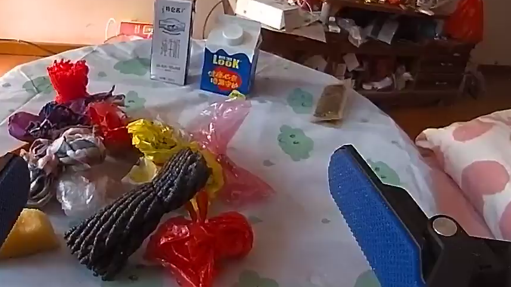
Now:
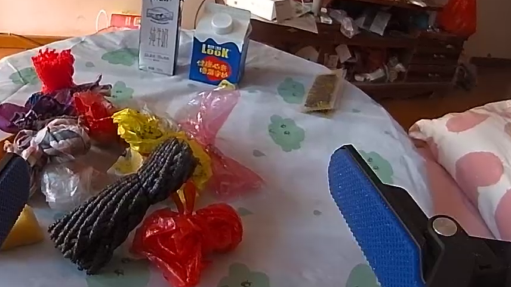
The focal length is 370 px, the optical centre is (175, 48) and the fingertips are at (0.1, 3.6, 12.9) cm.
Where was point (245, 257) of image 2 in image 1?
[255, 264]
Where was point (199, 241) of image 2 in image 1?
[211, 248]
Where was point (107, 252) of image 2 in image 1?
[122, 258]
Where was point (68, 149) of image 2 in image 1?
[84, 158]
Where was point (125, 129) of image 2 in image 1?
[139, 139]
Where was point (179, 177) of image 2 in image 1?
[193, 186]
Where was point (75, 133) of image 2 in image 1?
[91, 143]
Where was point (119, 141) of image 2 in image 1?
[133, 151]
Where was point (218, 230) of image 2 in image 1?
[229, 237]
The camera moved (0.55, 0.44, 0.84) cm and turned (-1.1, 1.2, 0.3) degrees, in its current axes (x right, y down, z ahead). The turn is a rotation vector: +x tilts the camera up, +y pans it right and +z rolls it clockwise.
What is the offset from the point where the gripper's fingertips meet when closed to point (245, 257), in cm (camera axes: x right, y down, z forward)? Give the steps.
Same point in image 1: (255, 264)
Lens distortion: too large to triangulate
Estimated depth ≈ 25.8 cm
Right of the camera ≈ 5.6 cm
Down from the camera ≈ 16.7 cm
From the fingertips = (right, down, depth) - fingertips = (5.6, 16.7, 25.8) - (0.1, 3.6, 12.9) = (5.5, 13.1, 12.9) cm
If I closed now, would that point be between the fingertips? no
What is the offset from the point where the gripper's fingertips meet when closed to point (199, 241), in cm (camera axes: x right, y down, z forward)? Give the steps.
Same point in image 1: (211, 248)
Lens distortion: too large to triangulate
Estimated depth ≈ 23.3 cm
Right of the camera ≈ 1.7 cm
Down from the camera ≈ 13.5 cm
From the fingertips = (right, down, depth) - fingertips = (1.7, 13.5, 23.3) - (0.1, 3.6, 12.9) = (1.6, 9.9, 10.4) cm
If I closed now, would that point be between the fingertips? no
